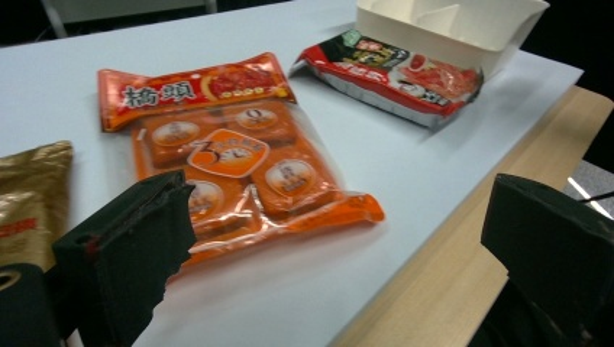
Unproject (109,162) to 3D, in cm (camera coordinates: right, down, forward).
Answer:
(-16.1, -0.9, 25.4)

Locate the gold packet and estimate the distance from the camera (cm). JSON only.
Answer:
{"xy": [29, 195], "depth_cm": 19.3}

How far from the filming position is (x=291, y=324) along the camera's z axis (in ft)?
0.576

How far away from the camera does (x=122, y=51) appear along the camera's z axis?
0.405m

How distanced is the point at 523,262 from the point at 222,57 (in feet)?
1.376

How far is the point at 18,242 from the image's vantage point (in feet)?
0.564

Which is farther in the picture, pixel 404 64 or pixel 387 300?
pixel 404 64

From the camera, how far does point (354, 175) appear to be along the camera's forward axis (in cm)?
27.0

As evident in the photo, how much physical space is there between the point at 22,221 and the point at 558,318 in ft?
0.809

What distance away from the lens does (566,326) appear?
66 millimetres

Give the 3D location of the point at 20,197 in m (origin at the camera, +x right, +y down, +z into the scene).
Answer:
(-0.176, 0.014, 0.192)

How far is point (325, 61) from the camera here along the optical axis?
1.263ft

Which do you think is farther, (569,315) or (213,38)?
(213,38)

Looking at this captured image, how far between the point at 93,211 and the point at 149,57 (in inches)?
10.26

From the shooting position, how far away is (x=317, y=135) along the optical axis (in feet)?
1.008

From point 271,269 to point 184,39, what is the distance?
389mm

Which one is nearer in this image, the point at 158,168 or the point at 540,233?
the point at 540,233

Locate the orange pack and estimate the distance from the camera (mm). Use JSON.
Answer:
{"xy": [232, 159], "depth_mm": 236}

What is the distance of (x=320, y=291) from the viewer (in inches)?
7.55
